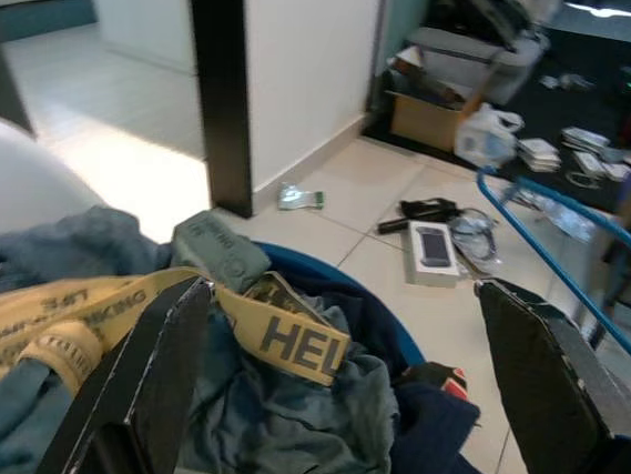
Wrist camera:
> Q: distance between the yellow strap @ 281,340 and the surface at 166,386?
189 millimeters
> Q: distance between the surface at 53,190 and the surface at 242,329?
223 millimeters
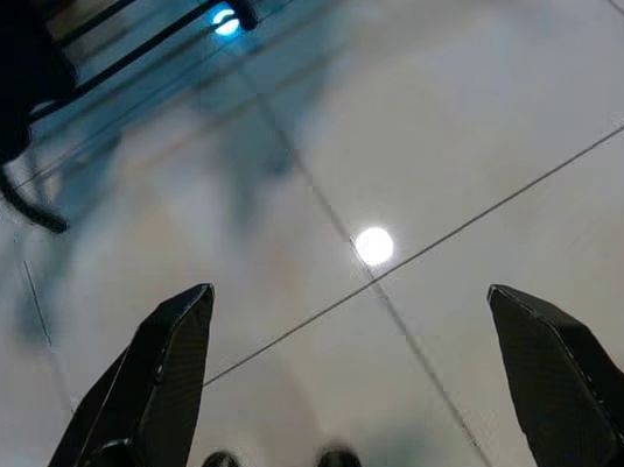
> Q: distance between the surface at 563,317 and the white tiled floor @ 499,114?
811 millimeters
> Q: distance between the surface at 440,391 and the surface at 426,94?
508 millimeters
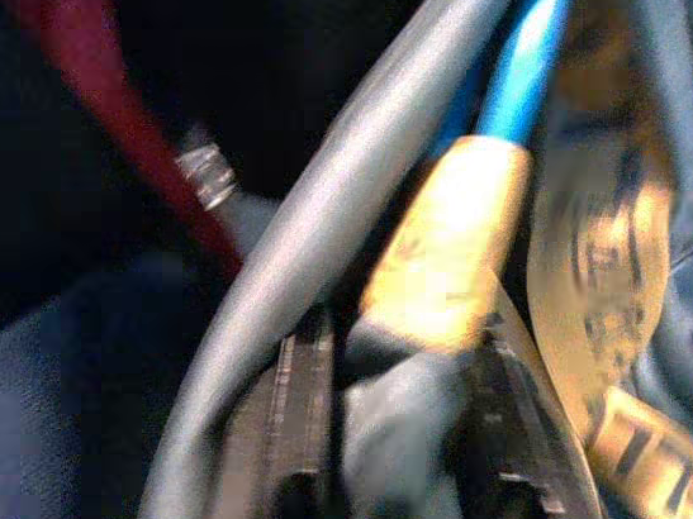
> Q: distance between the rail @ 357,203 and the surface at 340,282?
12 millimeters
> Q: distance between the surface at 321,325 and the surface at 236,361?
14 millimeters
